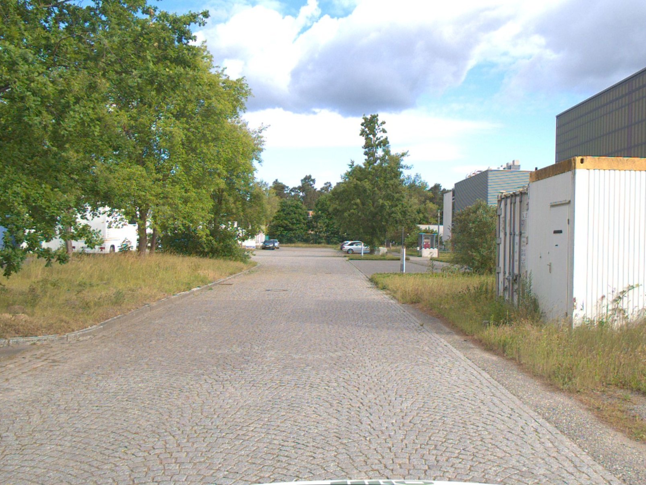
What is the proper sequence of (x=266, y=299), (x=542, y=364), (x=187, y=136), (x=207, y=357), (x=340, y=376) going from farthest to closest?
(x=187, y=136)
(x=266, y=299)
(x=207, y=357)
(x=542, y=364)
(x=340, y=376)

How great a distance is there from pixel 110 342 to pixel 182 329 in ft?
4.89

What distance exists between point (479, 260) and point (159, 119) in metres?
14.2

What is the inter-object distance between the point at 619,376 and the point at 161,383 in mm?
5031

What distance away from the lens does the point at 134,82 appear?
1037 cm

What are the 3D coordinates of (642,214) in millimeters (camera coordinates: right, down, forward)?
(5036, -422, 10078)

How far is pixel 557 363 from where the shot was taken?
7739 millimetres

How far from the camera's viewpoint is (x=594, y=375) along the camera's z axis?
23.5 feet

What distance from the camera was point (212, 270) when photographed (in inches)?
1048

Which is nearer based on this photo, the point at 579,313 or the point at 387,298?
the point at 579,313

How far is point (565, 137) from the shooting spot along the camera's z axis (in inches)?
1770

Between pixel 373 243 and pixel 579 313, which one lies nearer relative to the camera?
pixel 579 313

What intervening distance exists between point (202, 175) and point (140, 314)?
1975 cm

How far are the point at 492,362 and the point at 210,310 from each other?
7768mm

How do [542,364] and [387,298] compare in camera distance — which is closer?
[542,364]

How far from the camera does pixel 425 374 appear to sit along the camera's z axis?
746 cm

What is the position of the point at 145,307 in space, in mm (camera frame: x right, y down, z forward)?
(-3833, 1344, 14246)

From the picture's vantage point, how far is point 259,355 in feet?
28.4

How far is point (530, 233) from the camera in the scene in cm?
1253

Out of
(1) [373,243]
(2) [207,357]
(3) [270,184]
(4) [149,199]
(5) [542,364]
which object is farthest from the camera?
(1) [373,243]

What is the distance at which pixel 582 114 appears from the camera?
42.1 m

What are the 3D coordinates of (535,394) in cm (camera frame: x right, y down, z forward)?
(214, 146, 651)

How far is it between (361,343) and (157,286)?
925 cm
